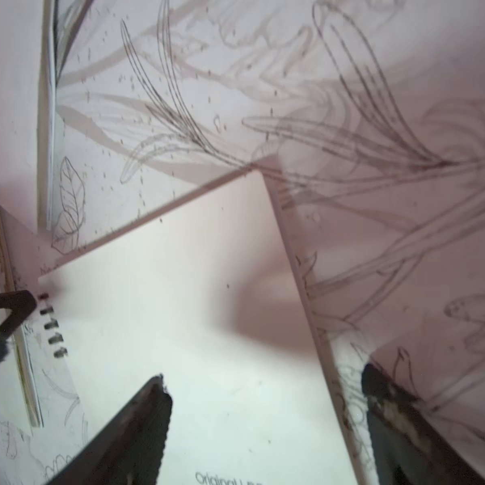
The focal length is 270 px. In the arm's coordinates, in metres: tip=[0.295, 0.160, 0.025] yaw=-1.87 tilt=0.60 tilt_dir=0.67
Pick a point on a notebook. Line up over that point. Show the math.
Notebook: pixel (179, 302)
Spot straight below the gripper: (289, 365)
Offset right in the image: about -0.058 m
Offset up in the image: about 0.016 m
Image right, in the arm's axes = (cos(yaw), sin(yaw)) = (cos(-1.87), sin(-1.87)) = (-0.295, -0.956)
Image up, in the arm's axes = (-sin(yaw), cos(yaw)) = (0.956, -0.295)
Move = offset right * image right + offset up * image up = -0.058 * (-0.295, -0.956) + 0.016 * (0.956, -0.295) = (0.032, 0.051) m
Goal = tip + move = (0.295, 0.160) + (0.032, 0.051) = (0.327, 0.211) m
Length of the move = sqrt(0.032^2 + 0.051^2) = 0.060 m
Lined up already (within 0.02 m)? 0.060 >= 0.02, so no
